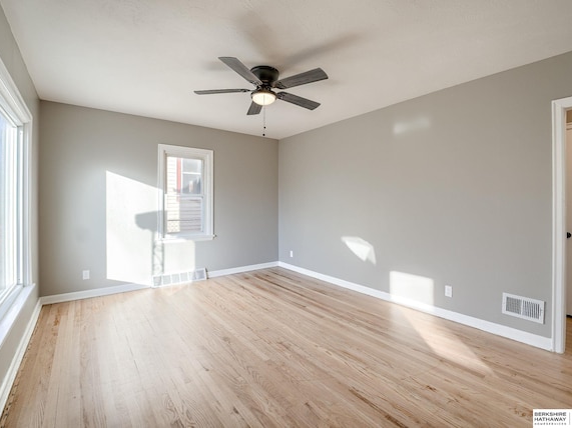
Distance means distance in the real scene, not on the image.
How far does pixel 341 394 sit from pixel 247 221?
3939mm

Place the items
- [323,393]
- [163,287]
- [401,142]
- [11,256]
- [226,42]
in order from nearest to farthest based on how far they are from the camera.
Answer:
[323,393], [226,42], [11,256], [401,142], [163,287]

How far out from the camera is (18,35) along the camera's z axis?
2.32 meters

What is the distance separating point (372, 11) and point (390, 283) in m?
3.16

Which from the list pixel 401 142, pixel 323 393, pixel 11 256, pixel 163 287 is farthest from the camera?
pixel 163 287

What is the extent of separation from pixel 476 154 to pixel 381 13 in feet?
6.25

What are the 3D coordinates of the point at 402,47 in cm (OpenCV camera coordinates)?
(100, -144, 248)

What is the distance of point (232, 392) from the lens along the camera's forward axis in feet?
6.64

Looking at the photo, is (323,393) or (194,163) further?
(194,163)

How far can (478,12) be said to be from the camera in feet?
6.68

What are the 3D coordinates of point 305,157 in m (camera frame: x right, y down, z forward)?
(0.35, -1.06, 5.38)

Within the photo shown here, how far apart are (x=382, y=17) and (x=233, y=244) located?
13.9 ft

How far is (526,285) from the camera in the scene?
279cm

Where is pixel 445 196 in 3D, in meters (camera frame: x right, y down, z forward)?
(1.87, -0.21, 3.38)

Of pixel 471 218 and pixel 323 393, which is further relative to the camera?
pixel 471 218

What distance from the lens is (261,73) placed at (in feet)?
8.94

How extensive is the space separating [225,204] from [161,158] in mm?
1352

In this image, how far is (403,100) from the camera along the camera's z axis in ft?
12.3

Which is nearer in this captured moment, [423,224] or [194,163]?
[423,224]

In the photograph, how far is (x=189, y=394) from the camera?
201 cm

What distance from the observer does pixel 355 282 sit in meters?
4.45

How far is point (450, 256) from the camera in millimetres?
3326

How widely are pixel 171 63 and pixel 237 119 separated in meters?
1.86
